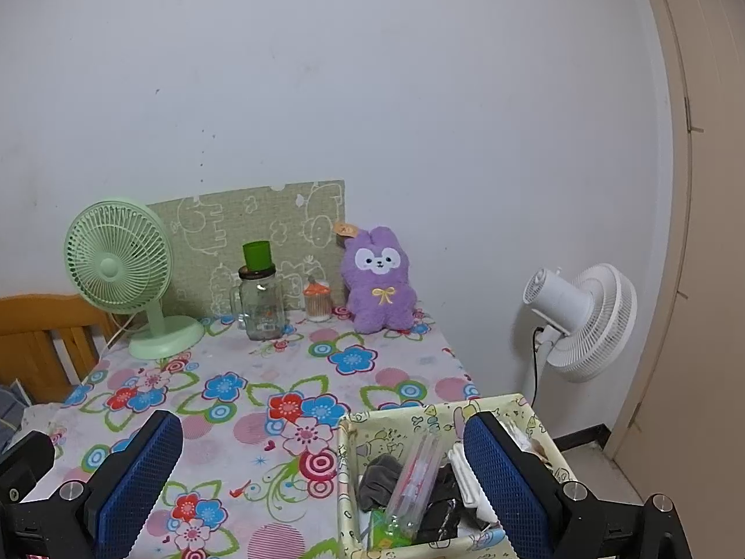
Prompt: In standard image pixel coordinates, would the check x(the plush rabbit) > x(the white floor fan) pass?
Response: no

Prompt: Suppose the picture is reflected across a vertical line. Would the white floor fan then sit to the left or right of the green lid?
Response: left

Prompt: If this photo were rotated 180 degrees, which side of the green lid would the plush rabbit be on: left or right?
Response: left

